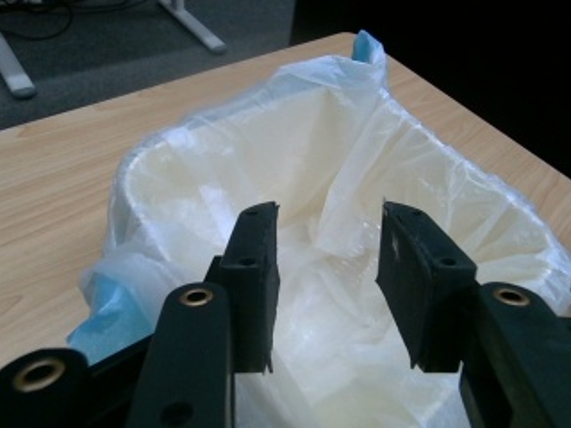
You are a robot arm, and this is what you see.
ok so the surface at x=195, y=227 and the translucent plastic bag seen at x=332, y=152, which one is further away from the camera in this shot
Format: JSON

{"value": "translucent plastic bag seen at x=332, y=152"}

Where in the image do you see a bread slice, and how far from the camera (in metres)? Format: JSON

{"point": null, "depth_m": null}

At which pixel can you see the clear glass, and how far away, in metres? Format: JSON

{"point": null, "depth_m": null}

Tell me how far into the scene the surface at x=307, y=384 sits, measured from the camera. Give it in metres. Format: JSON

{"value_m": 0.247}

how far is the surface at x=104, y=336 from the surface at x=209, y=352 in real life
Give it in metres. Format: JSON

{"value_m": 0.073}

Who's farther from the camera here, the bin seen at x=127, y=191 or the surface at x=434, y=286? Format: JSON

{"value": "bin seen at x=127, y=191"}

